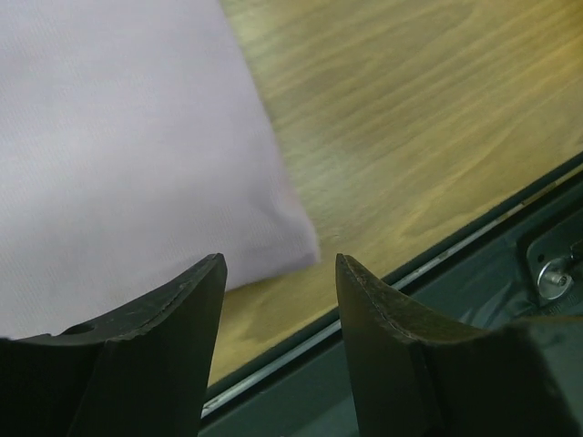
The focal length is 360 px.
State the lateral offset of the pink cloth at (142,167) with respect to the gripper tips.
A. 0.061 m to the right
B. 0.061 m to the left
B
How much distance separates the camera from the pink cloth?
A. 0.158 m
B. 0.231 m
A
